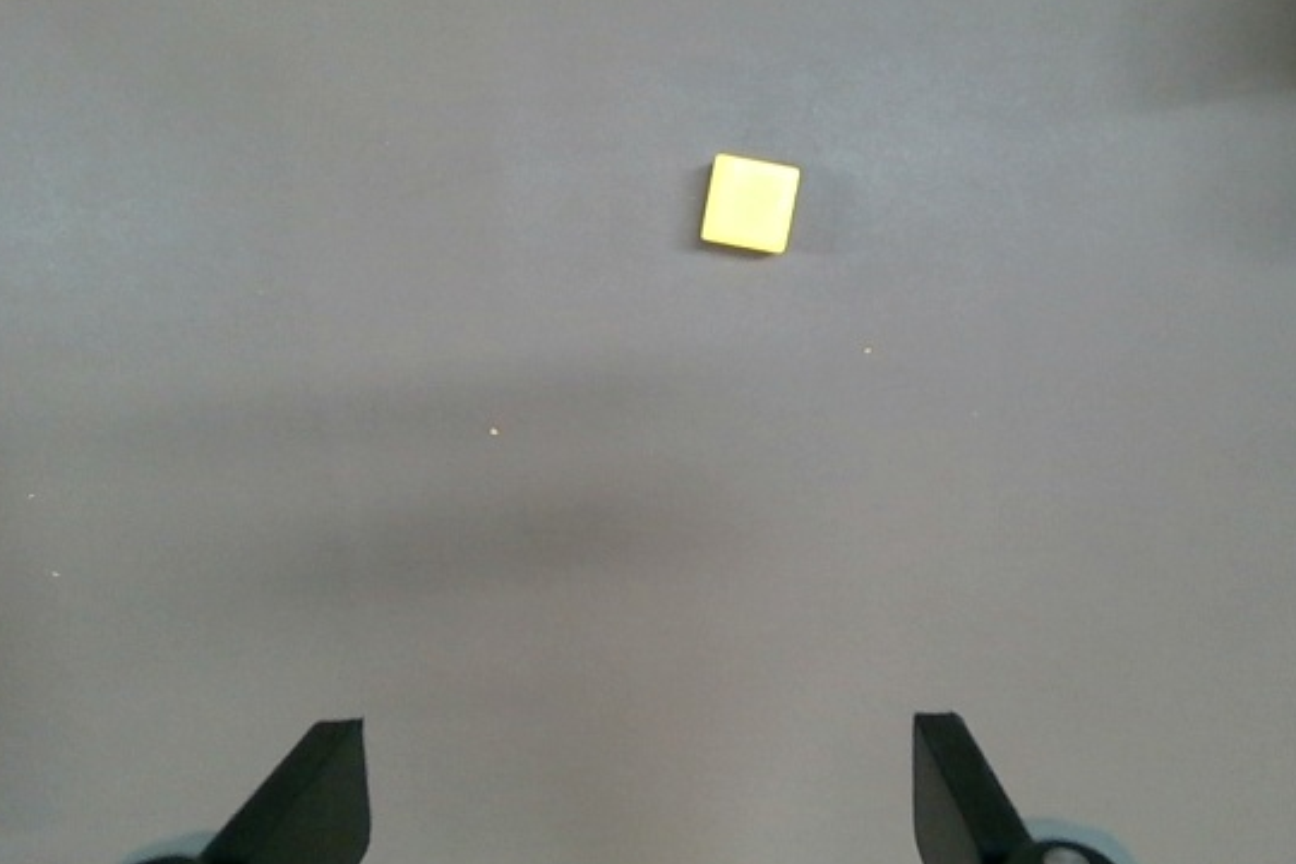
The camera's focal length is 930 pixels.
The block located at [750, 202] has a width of fifty-one millimetres.
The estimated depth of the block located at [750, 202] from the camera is five hundred thirty-seven millimetres.
